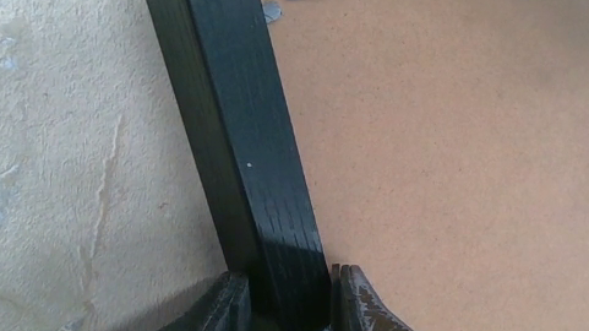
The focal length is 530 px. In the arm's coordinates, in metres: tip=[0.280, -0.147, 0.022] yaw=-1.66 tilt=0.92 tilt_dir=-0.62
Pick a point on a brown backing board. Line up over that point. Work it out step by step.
Brown backing board: at (535, 71)
Where the gripper would land: (293, 279)
Gap right in the image ≈ 0.113 m
Gap up in the image ≈ 0.067 m
Image right, in the arm's axes = (cos(yaw), sin(yaw)) = (cos(-1.66), sin(-1.66)) = (-0.089, -0.996)
Image up, in the arm's axes = (-sin(yaw), cos(yaw)) = (0.996, -0.089)
Move = gap right * image right + gap up * image up = 0.113 * (-0.089, -0.996) + 0.067 * (0.996, -0.089) = (0.057, -0.119) m
Goal = tip + move = (0.280, -0.147) + (0.057, -0.119) = (0.337, -0.266) m
Distance to move = sqrt(0.057^2 + (-0.119)^2) = 0.132 m
Lined up already (within 0.02 m)? 0.132 >= 0.02, so no
